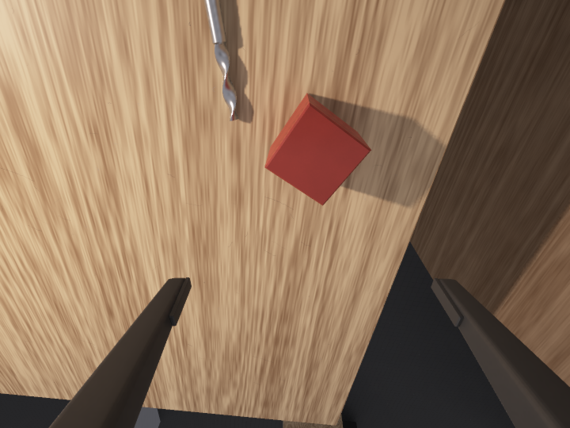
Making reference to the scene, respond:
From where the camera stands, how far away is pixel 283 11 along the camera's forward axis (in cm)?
18.3

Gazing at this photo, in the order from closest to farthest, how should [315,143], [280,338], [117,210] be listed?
[315,143]
[117,210]
[280,338]

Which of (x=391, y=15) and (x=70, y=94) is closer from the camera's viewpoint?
(x=391, y=15)

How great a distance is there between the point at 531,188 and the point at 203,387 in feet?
2.162

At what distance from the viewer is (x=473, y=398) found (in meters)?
2.004

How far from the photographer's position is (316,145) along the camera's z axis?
0.176m

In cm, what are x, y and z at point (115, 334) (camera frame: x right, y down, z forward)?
(-21.6, 15.4, 35.7)

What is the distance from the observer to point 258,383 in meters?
0.398

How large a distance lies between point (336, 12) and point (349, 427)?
9.001 ft

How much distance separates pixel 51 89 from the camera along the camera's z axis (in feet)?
0.698

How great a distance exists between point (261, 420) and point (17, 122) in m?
2.707

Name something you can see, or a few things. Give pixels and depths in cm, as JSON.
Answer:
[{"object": "cube", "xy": [316, 150], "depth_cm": 17.8}]

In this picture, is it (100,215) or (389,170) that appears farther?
(100,215)

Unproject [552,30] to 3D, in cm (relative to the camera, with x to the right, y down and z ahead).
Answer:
(48.8, -33.5, 51.0)

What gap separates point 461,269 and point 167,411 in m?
2.573

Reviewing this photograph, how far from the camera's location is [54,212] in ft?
0.878

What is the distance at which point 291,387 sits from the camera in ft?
1.312

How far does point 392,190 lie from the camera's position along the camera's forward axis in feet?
0.797
